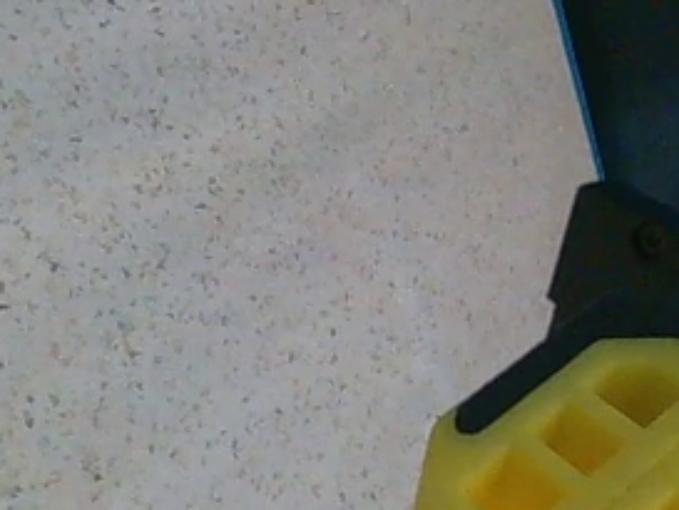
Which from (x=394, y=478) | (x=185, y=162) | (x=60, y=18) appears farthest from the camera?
(x=394, y=478)

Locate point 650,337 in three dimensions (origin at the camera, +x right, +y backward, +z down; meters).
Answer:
(0.044, -0.137, 0.012)

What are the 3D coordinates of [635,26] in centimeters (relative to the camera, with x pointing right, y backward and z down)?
(19.8, -65.4, -15.2)

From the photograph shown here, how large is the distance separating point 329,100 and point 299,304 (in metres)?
0.089

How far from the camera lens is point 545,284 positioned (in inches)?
21.90

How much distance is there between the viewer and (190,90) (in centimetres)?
32.5

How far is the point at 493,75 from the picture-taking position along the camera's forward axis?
0.537 meters

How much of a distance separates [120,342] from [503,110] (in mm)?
318

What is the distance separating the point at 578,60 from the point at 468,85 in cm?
20.7

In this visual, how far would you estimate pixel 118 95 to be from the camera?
29.8 centimetres

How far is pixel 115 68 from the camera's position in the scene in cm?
29.9

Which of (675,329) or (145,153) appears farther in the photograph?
(145,153)

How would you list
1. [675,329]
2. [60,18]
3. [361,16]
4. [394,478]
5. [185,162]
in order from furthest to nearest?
[361,16]
[394,478]
[185,162]
[60,18]
[675,329]

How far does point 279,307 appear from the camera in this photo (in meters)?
0.348

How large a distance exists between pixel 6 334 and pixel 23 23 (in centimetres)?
8.7

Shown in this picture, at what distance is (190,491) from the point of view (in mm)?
295

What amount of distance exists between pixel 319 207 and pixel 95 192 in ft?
0.369

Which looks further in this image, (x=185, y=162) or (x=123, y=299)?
(x=185, y=162)

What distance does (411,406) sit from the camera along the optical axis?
412 millimetres

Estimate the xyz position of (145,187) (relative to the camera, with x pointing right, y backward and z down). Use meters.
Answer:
(-0.059, -0.302, -0.020)

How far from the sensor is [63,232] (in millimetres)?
272

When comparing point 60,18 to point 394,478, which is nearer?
point 60,18
